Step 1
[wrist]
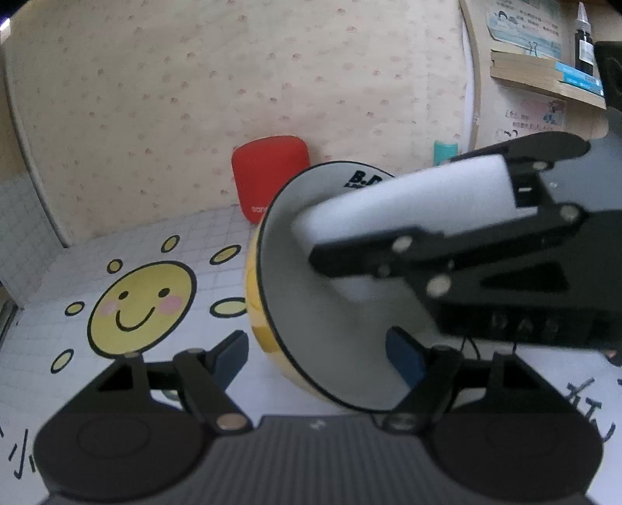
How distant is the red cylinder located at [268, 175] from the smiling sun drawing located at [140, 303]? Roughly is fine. About 16 cm
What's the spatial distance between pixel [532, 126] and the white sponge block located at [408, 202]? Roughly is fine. About 33 cm
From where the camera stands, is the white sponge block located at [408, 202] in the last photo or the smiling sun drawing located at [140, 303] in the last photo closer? The white sponge block
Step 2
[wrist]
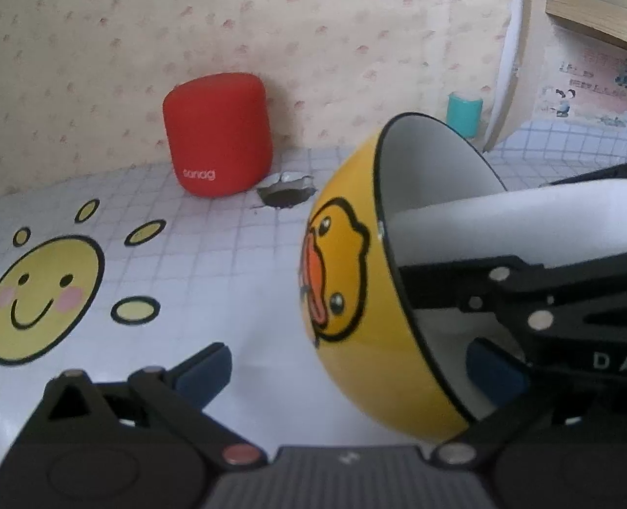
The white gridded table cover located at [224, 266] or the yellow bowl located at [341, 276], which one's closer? The yellow bowl
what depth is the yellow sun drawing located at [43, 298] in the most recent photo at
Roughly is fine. About 19 cm
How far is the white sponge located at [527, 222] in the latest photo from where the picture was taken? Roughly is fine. About 10 cm
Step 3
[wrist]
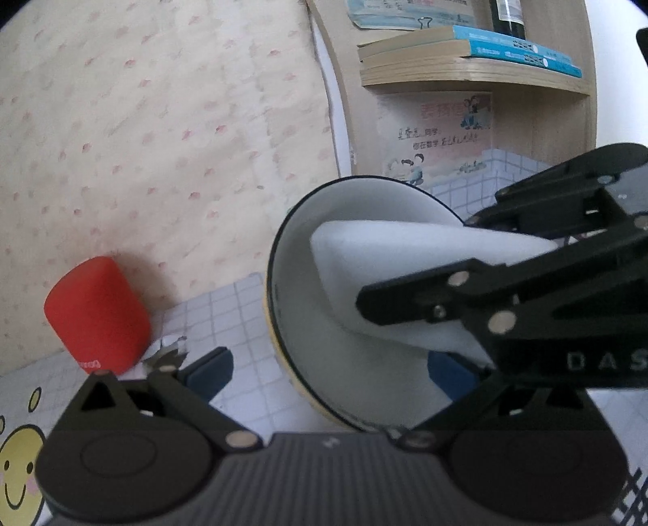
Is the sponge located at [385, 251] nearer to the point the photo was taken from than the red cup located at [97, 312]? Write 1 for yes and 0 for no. 1
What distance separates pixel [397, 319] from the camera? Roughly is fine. About 11 cm
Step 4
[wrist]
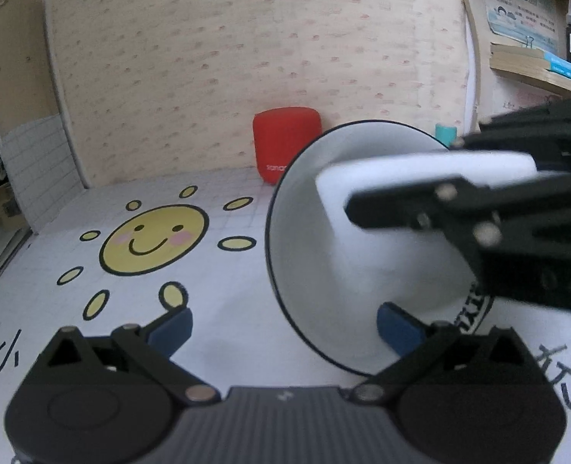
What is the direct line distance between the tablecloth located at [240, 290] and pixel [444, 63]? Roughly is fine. About 34 cm
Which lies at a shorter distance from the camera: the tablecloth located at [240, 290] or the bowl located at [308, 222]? The bowl
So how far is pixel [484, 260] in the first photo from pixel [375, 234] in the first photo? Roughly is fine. About 5 cm
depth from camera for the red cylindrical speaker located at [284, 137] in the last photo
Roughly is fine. About 28 cm
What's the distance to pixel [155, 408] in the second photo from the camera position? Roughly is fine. About 7 cm
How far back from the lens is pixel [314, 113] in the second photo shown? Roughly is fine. About 29 cm
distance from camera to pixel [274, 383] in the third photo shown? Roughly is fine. About 17 cm
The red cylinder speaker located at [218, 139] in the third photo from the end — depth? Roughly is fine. About 22 cm
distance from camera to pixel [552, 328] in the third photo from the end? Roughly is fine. About 8 cm
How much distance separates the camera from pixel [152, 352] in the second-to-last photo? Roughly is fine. About 20 cm
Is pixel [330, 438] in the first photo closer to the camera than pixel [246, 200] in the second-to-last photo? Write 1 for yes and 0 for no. 1
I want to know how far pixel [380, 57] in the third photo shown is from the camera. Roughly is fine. About 16 cm
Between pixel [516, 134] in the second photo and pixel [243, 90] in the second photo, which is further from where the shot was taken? Pixel [516, 134] in the second photo
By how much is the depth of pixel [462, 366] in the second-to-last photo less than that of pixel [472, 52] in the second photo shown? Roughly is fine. 15 cm
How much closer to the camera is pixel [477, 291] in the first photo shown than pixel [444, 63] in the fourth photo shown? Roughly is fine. 18 cm
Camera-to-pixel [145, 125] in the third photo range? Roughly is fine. About 17 cm
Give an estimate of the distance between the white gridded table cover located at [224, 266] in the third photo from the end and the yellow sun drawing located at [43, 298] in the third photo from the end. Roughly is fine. About 14 cm
